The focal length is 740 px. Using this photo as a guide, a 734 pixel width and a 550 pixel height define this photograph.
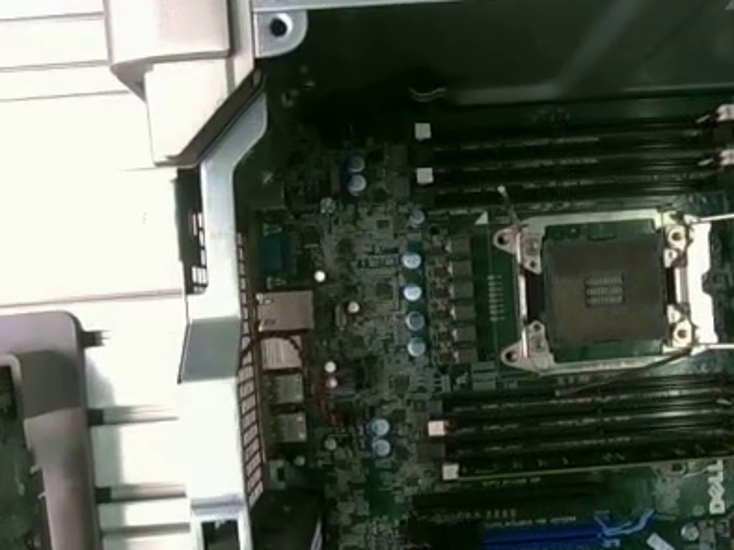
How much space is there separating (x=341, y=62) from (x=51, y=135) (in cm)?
17.8

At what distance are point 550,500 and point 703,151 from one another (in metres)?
0.18

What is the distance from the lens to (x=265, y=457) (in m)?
0.32

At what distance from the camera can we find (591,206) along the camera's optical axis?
350mm

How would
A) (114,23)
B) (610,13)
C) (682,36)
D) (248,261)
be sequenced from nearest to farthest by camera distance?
1. (114,23)
2. (610,13)
3. (682,36)
4. (248,261)

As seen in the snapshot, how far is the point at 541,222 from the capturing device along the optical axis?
0.35 m

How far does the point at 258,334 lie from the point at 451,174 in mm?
117

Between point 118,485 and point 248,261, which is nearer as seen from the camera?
point 248,261

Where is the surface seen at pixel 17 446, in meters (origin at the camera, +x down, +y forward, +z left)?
(0.077, 0.331, 0.157)

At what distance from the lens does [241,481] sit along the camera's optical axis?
0.20m

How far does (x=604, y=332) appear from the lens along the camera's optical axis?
346mm

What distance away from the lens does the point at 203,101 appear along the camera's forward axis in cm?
20.8

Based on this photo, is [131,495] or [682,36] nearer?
[682,36]

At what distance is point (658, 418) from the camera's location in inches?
13.45

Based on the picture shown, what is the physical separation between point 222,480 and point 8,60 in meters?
0.28

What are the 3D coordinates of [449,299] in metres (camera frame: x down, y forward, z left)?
(0.012, 0.349, -0.040)

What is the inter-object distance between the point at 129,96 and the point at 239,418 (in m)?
0.23

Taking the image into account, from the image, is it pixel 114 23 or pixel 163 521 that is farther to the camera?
pixel 163 521

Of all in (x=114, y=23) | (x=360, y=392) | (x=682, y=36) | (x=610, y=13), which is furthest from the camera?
(x=360, y=392)

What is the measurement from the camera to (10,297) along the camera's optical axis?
1.234 feet

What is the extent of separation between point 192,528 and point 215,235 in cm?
8.4

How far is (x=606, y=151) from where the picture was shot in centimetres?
34.9

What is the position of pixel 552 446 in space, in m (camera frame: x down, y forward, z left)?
(0.082, 0.343, -0.089)
